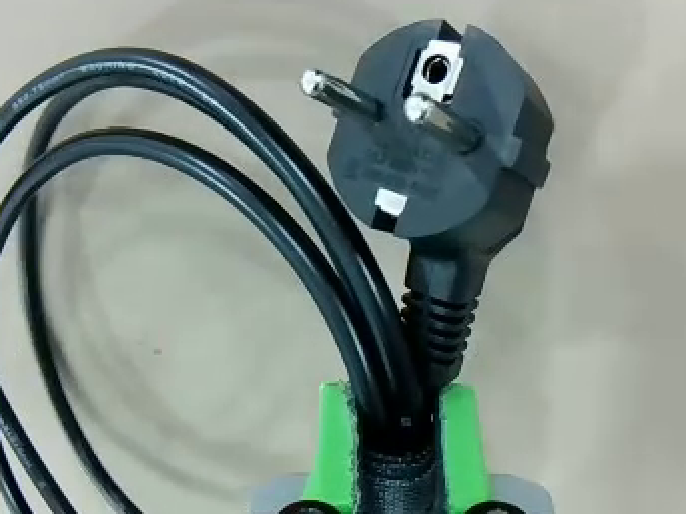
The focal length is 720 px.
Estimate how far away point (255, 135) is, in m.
0.138
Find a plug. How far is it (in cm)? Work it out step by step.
Pixel: (436, 153)
Endpoints: (379, 230), (545, 154)
Span in pixels = sqrt((545 - 379)**2 + (230 - 154)**2) = 183 px
Real span ~ 3.4 cm
Depth = focal length * real span / span in pixels = 720 * 3.4 / 183 = 13.4 cm
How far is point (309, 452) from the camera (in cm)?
21.9
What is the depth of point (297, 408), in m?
0.215
